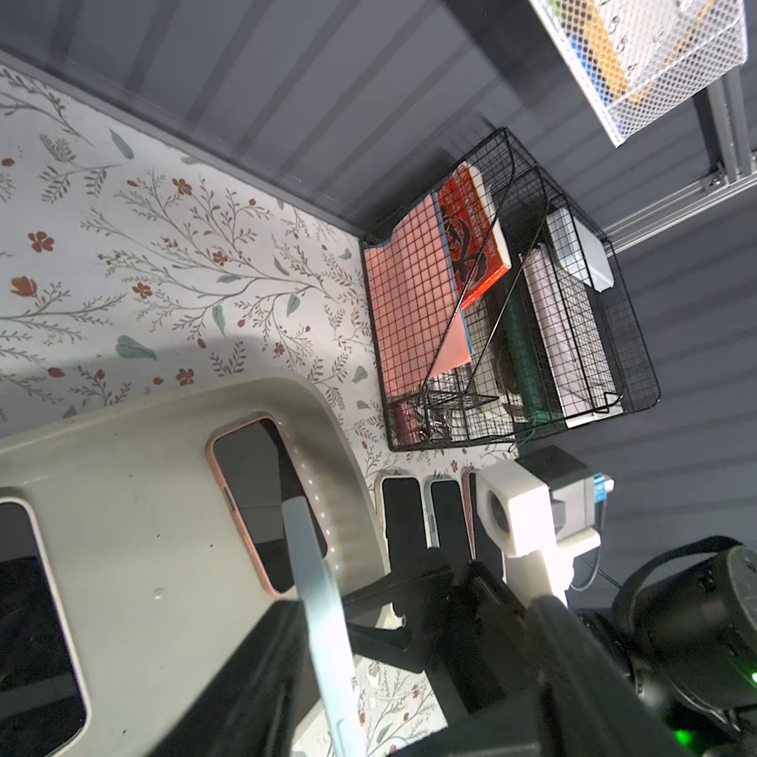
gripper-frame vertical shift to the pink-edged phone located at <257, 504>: down 188mm
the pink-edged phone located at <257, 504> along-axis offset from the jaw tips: 240mm
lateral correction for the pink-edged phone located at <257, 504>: left
